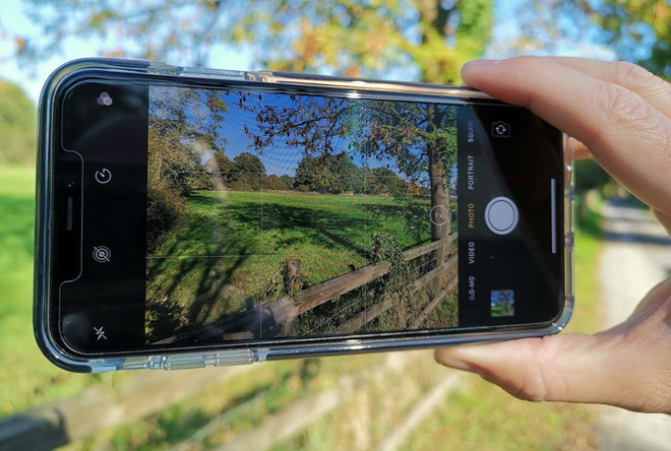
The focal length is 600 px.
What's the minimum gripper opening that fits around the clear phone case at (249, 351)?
about 0.083 m
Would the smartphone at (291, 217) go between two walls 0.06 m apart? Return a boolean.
false
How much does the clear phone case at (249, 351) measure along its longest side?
about 0.151 m
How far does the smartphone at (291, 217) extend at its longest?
about 0.155 m
